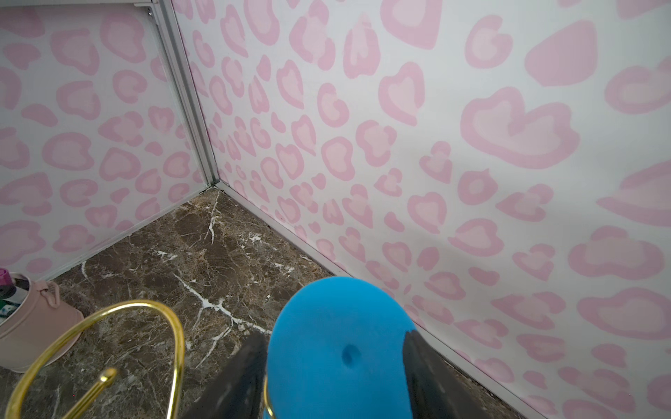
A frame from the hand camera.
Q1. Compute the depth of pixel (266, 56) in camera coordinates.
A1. ~37.1 centimetres.

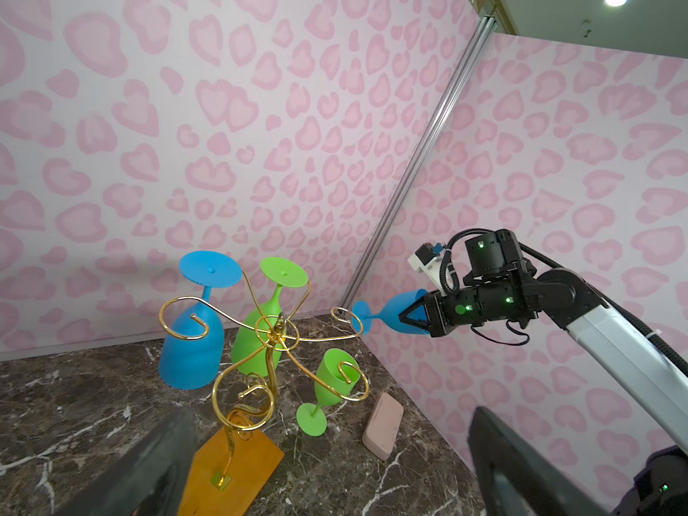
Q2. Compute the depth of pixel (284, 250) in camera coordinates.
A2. ~81.0 centimetres.

